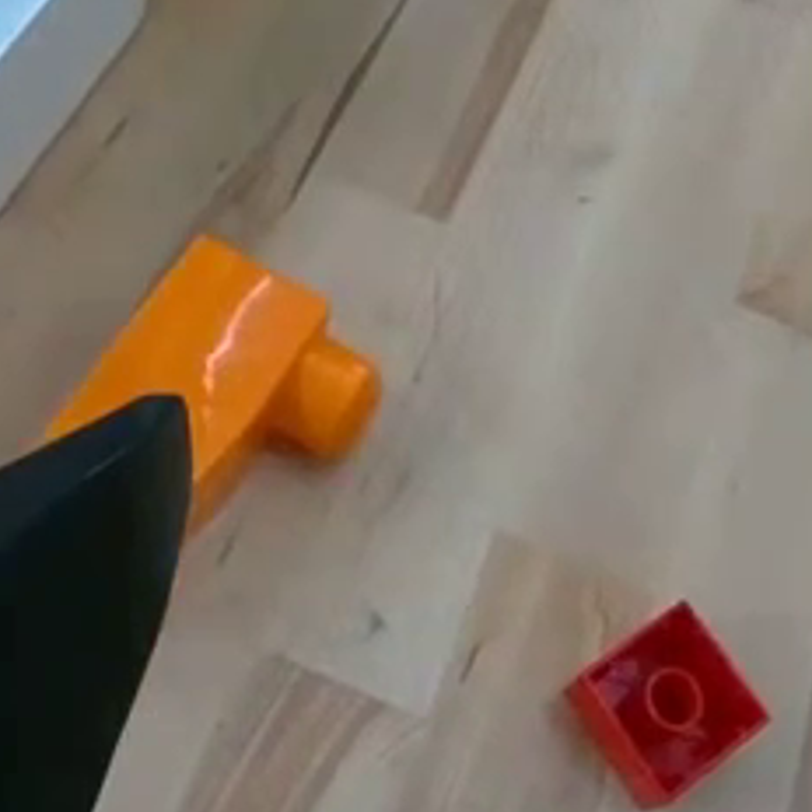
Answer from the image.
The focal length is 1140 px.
To push the orange block @ (229, 348) away from the red block @ (670, 712), which side of the orange block @ (229, 348) does my hand go on, right or left, from the camera's view?
Answer:
Right.
With the camera held level facing north, which way from centre lies the red block @ (670, 712), east or west?
Answer:
East.
In top-left-origin pixel coordinates, would checking whether the y of the red block @ (670, 712) is below the y of the orange block @ (229, 348) numerically return true?
Answer:
No.
